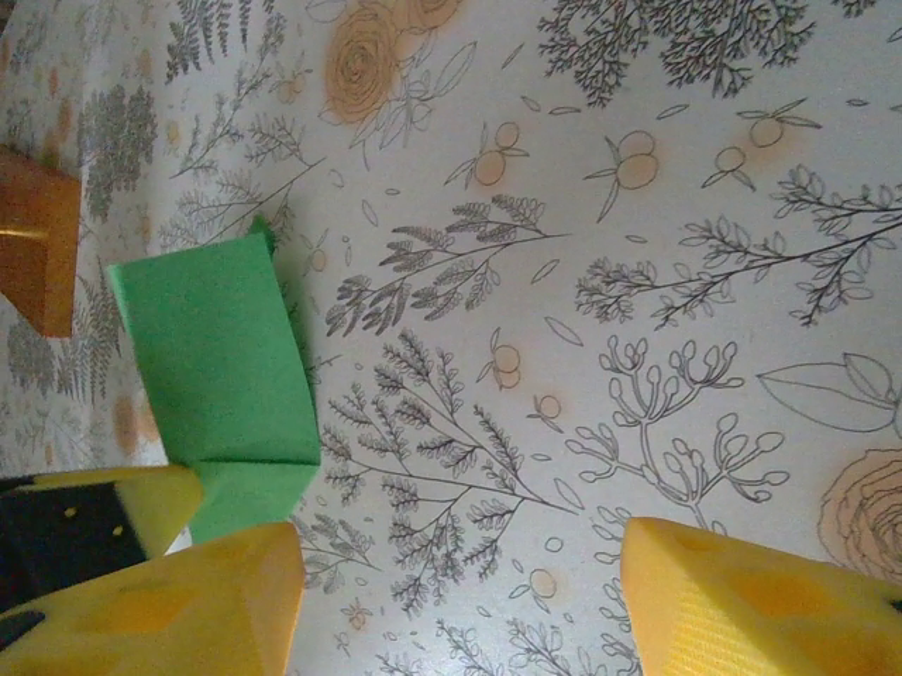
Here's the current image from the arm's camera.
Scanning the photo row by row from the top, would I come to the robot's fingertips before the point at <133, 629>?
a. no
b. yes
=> b
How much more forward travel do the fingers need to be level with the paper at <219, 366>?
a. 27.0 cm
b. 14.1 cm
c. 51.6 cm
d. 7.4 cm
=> b
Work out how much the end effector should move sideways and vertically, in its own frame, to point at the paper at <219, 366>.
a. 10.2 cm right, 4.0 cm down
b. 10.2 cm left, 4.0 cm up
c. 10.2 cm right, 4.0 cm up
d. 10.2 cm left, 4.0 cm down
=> d
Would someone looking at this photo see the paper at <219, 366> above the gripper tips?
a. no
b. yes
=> b
